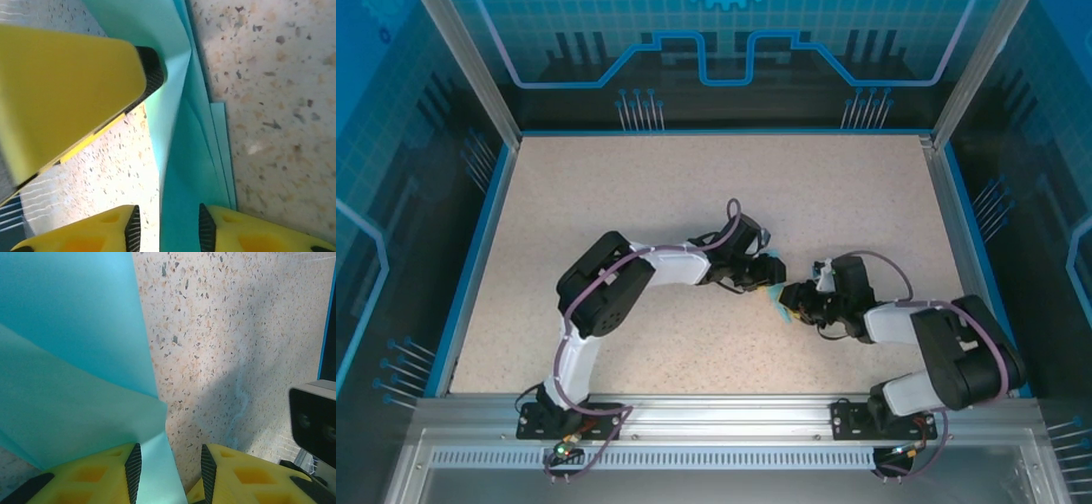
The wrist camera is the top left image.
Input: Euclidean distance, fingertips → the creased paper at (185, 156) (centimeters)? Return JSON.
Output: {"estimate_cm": 2.3}
